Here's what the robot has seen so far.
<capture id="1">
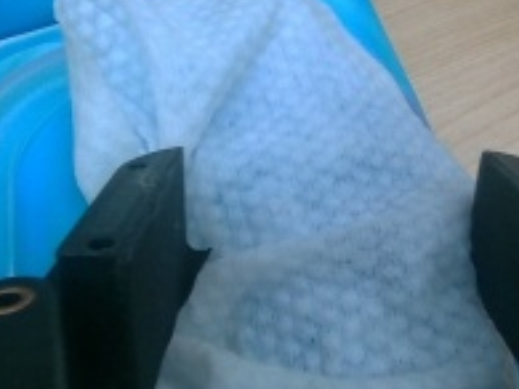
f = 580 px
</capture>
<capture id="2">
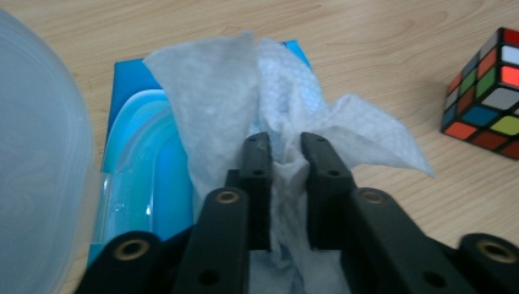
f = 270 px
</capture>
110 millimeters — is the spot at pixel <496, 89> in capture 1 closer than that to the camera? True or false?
False.
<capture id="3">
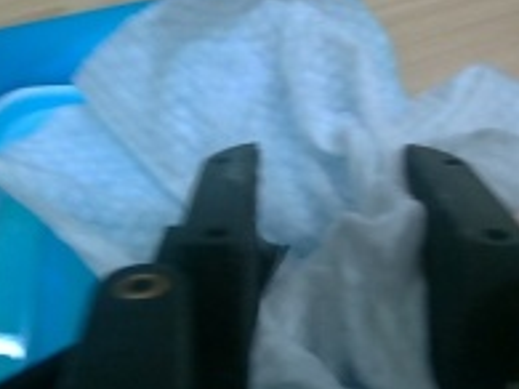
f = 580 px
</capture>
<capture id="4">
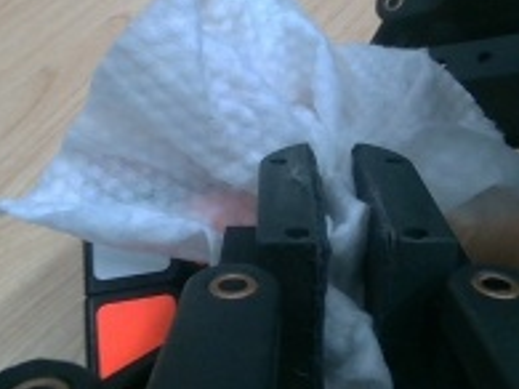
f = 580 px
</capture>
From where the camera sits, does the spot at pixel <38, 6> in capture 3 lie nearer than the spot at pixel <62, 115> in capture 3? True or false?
False.
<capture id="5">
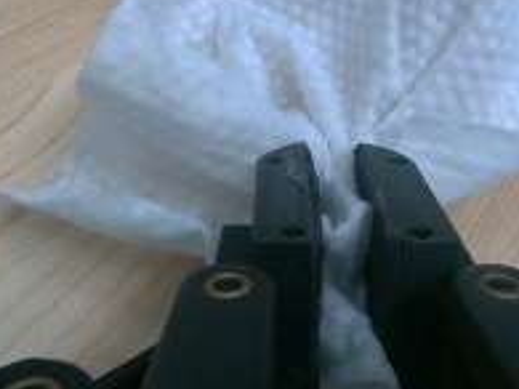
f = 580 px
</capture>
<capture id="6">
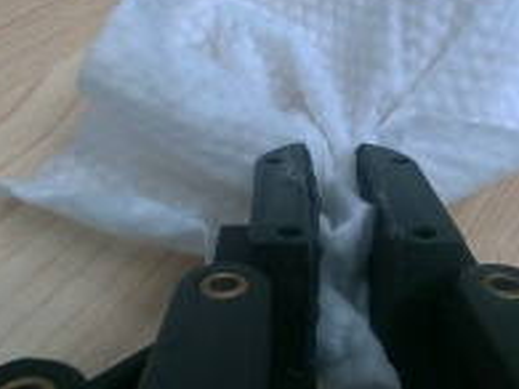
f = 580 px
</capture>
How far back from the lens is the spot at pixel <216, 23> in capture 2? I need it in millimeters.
In camera coordinates, the spot at pixel <216, 23> in capture 2 has a depth of 270 millimeters.
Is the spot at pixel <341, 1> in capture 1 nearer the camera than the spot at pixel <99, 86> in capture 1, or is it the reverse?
Between the spot at pixel <341, 1> in capture 1 and the spot at pixel <99, 86> in capture 1, the one that comes first in depth is the spot at pixel <99, 86> in capture 1.
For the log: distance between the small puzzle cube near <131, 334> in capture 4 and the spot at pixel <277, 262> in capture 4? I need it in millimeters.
The real-world distance between the small puzzle cube near <131, 334> in capture 4 and the spot at pixel <277, 262> in capture 4 is approximately 49 millimeters.
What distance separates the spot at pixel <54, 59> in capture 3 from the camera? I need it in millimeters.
Along the camera's viewing axis, the spot at pixel <54, 59> in capture 3 is 148 millimeters out.
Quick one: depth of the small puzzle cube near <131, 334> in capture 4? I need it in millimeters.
Along the camera's viewing axis, the small puzzle cube near <131, 334> in capture 4 is 115 millimeters out.
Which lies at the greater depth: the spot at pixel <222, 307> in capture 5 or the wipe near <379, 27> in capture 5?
Seen from the camera, of the spot at pixel <222, 307> in capture 5 and the wipe near <379, 27> in capture 5 the further one is the wipe near <379, 27> in capture 5.
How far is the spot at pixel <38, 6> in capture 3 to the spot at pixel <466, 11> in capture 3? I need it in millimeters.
Taking depth into account, the spot at pixel <38, 6> in capture 3 and the spot at pixel <466, 11> in capture 3 are 190 millimeters apart.
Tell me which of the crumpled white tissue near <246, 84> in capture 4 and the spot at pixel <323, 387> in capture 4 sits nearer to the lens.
Weighing the crumpled white tissue near <246, 84> in capture 4 against the spot at pixel <323, 387> in capture 4 for camera distance, the nearer is the spot at pixel <323, 387> in capture 4.
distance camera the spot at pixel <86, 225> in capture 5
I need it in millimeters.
Looking through the camera, the spot at pixel <86, 225> in capture 5 is about 114 millimeters away.
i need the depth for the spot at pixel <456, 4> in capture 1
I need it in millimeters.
The range from the camera to the spot at pixel <456, 4> in capture 1 is 223 millimeters.
